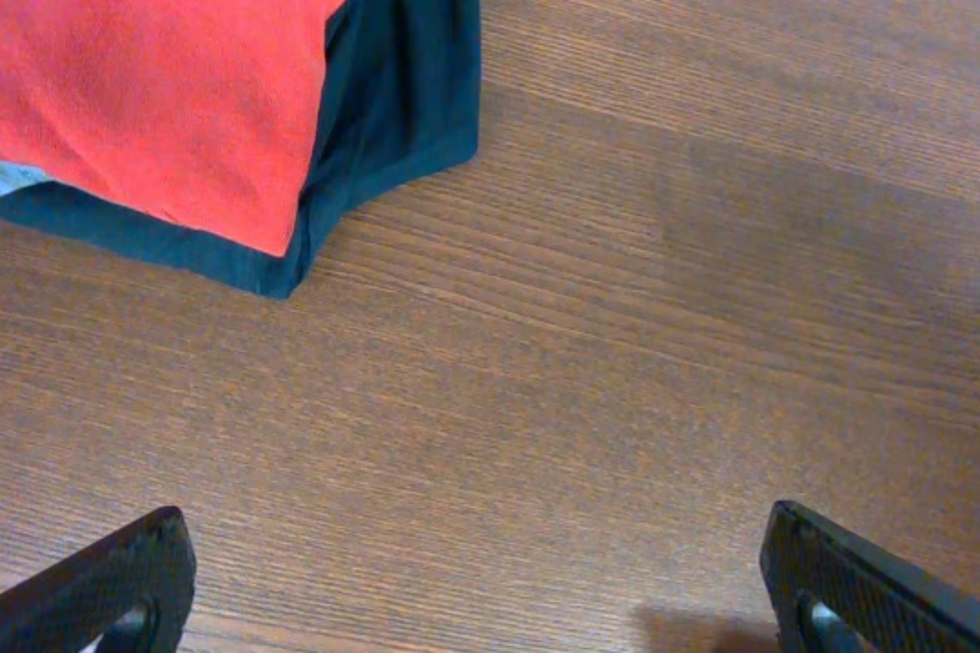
Query: Is the straight-line separation between the navy garment near (401, 80) and the gripper's fingertips more than 17 in? (yes/no)
Result: no
Query: Please state how far the red garment near (147, 97) has to travel left/right, up/down and forward/back, in directions relative to the camera, to get to the navy garment near (401, 80). Give it in inches.
Result: right: 2.2 in / up: 1.7 in / forward: 3.6 in
